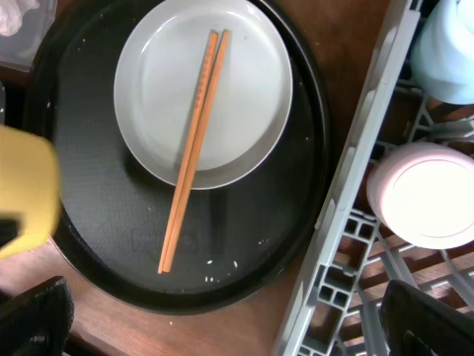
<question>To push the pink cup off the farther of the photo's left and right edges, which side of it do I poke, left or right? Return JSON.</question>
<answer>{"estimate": "right"}</answer>
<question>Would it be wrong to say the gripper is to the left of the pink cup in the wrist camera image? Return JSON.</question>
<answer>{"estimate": "no"}</answer>
